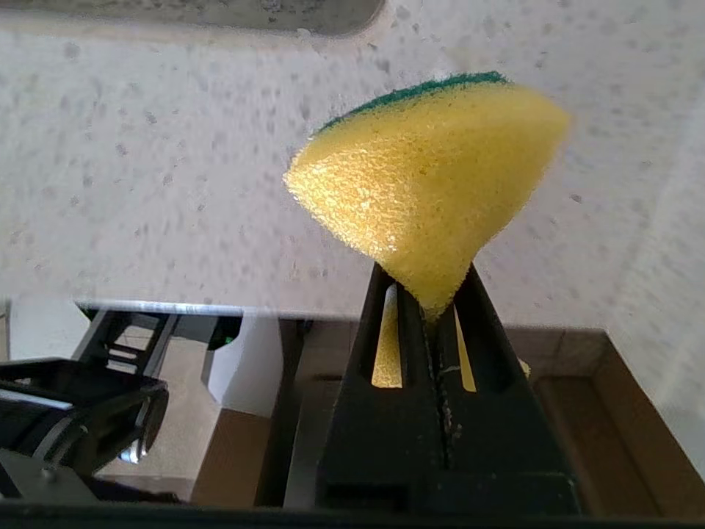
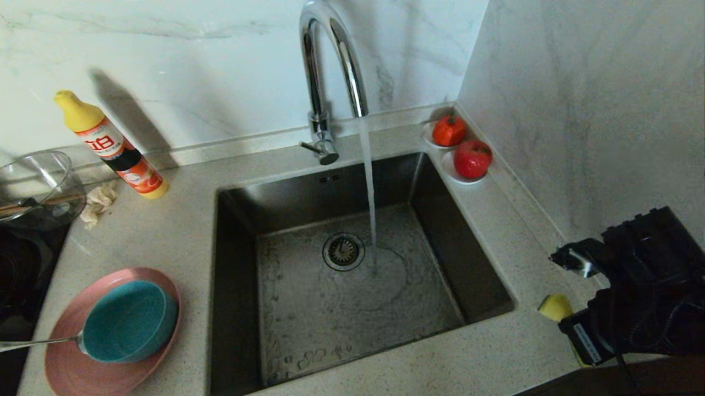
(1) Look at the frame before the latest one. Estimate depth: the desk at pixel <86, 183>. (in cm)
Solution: roughly 16.7 centimetres
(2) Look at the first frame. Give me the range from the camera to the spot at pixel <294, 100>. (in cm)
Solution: roughly 15.0 centimetres
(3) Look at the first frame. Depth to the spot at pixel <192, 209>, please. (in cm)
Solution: roughly 17.1 centimetres
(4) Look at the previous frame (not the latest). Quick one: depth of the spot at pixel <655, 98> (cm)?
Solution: roughly 14.5 centimetres
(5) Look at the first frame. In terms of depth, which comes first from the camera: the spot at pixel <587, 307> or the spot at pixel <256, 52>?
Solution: the spot at pixel <256, 52>
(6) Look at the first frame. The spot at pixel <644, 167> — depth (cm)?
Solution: roughly 15.7 centimetres
